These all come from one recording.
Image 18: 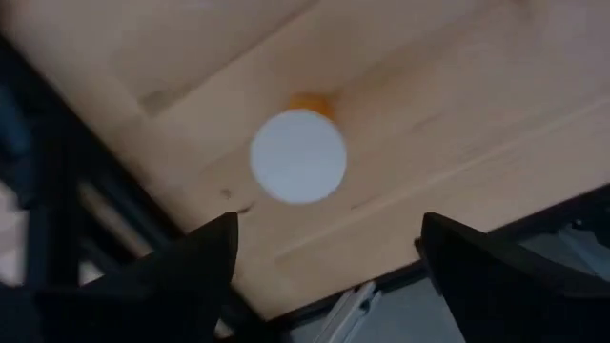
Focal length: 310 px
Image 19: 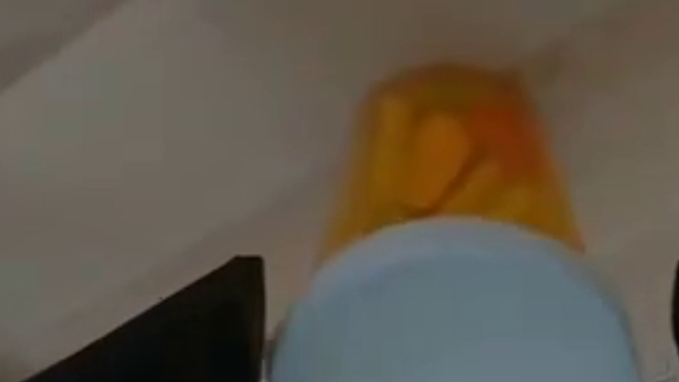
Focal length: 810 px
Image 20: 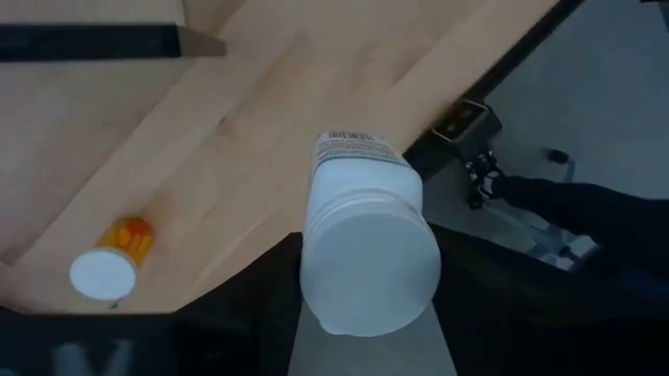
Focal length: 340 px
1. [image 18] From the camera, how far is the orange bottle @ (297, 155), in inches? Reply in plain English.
I'd say 5.6 in.
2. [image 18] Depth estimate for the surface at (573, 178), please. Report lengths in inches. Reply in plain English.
That's 8.2 in.
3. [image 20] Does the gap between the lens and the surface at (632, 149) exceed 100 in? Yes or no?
no
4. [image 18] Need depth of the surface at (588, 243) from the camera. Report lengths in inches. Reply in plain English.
It's roughly 8.6 in from the lens.
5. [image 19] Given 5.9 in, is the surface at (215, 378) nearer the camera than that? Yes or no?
yes
